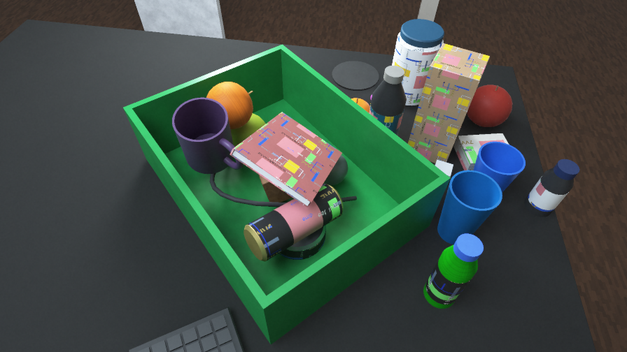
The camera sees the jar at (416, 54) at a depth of 72 cm.
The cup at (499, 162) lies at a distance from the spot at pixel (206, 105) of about 47 cm.
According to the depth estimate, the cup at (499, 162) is 65 cm from the camera.
